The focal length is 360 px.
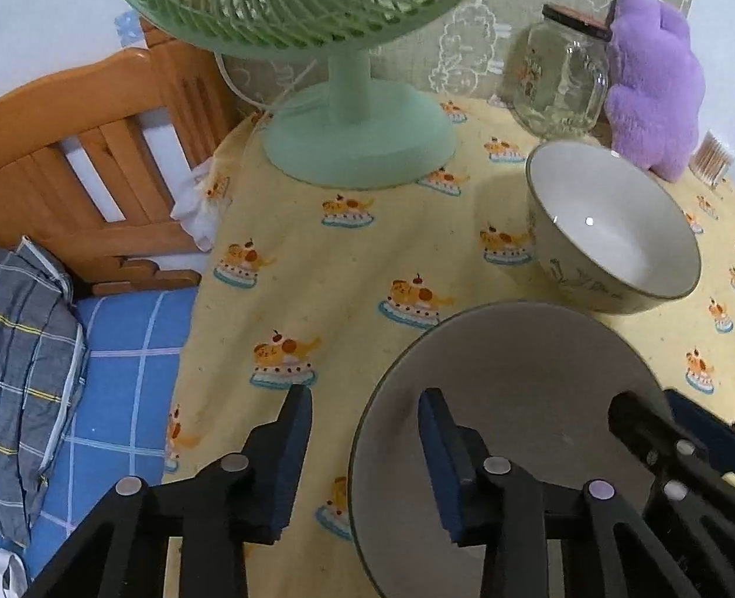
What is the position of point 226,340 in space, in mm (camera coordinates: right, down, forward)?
(-79, 23, 190)

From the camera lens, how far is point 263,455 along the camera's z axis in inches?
3.17

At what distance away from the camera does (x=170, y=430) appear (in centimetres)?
16.8

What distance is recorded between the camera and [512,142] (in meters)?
0.303

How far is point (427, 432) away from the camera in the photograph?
100 mm

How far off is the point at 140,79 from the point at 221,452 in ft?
1.265

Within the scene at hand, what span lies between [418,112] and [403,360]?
0.848 ft

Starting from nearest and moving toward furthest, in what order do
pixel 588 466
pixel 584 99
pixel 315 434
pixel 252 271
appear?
pixel 588 466, pixel 315 434, pixel 252 271, pixel 584 99

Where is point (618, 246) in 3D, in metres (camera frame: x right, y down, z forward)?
(0.177, -0.037, 0.208)

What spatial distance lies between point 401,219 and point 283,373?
130mm

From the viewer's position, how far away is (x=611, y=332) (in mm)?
117

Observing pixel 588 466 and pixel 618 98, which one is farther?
pixel 618 98

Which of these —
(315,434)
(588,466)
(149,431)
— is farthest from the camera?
(149,431)

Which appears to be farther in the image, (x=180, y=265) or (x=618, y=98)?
(x=180, y=265)

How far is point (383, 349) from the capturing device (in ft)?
0.628

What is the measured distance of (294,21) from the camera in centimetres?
13.4

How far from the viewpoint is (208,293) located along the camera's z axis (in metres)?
0.209

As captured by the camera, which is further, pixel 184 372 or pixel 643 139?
pixel 643 139

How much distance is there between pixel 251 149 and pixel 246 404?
9.02 inches

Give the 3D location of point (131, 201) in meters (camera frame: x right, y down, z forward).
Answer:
(-0.358, -0.148, 0.448)

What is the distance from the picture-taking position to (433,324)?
19.9 cm

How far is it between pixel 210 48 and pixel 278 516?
225 mm

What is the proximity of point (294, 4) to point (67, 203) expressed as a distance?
56.8 centimetres
